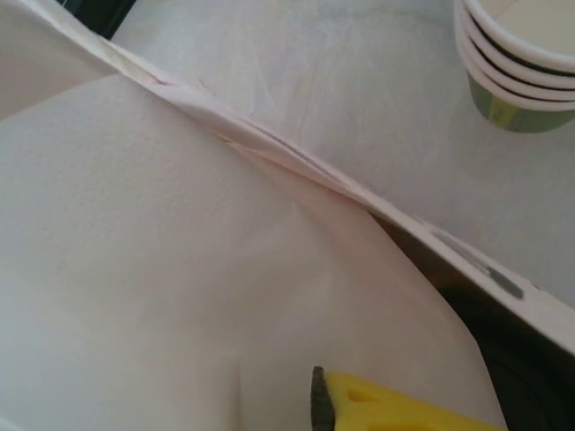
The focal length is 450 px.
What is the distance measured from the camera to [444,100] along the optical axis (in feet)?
0.972

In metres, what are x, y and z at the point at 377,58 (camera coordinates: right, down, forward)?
(0.061, -0.106, 0.311)

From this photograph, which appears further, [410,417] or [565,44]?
[565,44]

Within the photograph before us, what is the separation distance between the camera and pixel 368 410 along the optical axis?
7.1 cm

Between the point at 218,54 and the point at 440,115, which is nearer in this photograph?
the point at 440,115

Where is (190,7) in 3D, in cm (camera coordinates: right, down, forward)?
(-7.7, -16.6, 36.0)

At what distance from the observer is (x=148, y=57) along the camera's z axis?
0.372 m

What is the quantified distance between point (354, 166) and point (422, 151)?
45 millimetres

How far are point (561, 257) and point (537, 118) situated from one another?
9.8 cm

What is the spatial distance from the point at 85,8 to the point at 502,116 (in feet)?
1.023

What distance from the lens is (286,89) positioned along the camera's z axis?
0.331 m

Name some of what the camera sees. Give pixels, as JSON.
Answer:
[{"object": "round black lid", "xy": [531, 402]}, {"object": "bag", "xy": [77, 294]}]

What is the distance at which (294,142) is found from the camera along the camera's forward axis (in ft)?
1.075

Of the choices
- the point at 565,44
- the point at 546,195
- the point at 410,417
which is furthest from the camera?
the point at 546,195

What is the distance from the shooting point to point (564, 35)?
229 millimetres

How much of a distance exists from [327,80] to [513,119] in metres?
0.132

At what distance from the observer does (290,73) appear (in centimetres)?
33.1

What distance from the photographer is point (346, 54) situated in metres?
0.318
